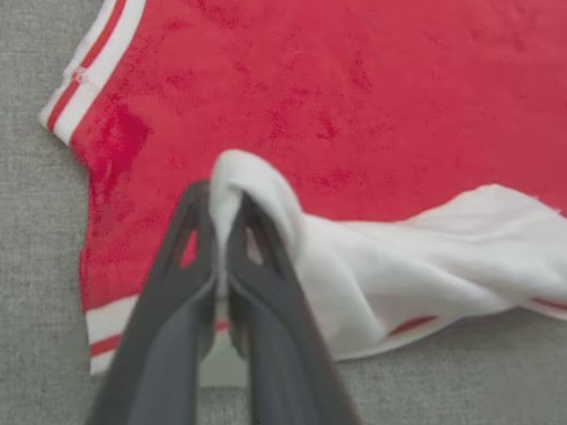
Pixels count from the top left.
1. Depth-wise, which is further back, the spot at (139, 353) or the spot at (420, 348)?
the spot at (420, 348)
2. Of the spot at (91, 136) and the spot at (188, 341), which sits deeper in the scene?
the spot at (91, 136)
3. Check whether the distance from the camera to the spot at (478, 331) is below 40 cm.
yep
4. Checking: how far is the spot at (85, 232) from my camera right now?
about 16.2 cm
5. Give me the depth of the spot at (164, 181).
about 17.2 cm
